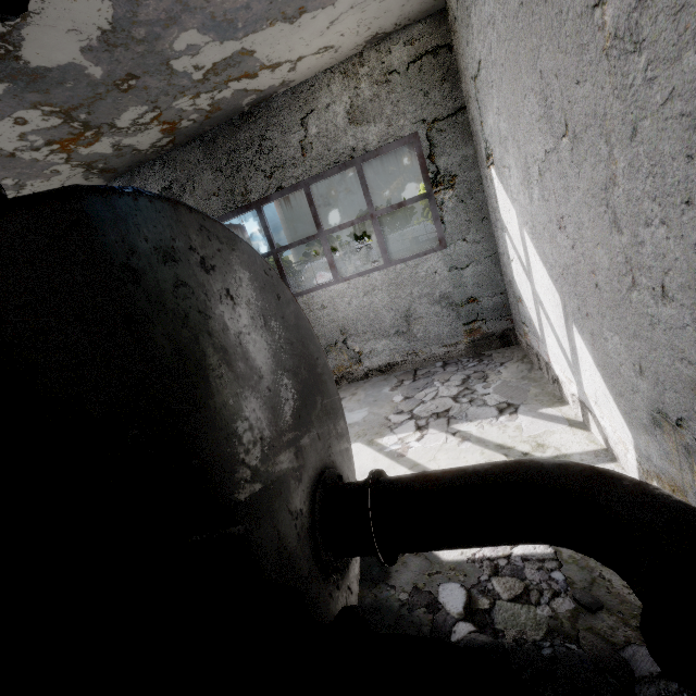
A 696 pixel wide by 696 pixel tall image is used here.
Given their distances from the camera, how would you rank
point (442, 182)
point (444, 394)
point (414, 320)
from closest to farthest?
point (444, 394), point (442, 182), point (414, 320)

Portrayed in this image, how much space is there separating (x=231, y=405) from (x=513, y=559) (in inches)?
116

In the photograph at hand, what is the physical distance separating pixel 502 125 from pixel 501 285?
3.66 meters

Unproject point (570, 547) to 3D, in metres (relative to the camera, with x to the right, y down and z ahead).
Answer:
(1.47, 1.32, 2.29)

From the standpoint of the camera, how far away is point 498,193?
6.18 meters

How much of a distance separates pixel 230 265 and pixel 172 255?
0.55m

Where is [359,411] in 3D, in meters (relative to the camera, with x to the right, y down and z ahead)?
(0.24, 1.36, 7.44)

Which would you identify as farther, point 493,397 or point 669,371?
point 493,397

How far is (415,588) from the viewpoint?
324 cm

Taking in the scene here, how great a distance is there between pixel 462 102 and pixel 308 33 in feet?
10.4

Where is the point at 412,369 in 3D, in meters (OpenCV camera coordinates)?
(1.64, 0.54, 8.84)

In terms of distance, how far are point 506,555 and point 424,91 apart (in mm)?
8084

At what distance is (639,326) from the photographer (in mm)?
2705

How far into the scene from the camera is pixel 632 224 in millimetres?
2453

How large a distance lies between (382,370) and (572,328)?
206 inches

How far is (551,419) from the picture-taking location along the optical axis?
16.5 feet

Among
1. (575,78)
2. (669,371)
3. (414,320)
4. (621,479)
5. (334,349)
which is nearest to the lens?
(621,479)

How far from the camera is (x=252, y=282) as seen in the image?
109 inches

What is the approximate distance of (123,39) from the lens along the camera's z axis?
16.1 ft

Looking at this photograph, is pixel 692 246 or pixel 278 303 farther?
pixel 278 303

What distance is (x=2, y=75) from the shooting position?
15.9 ft

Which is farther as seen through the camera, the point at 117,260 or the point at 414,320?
the point at 414,320

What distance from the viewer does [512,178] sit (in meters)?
5.08
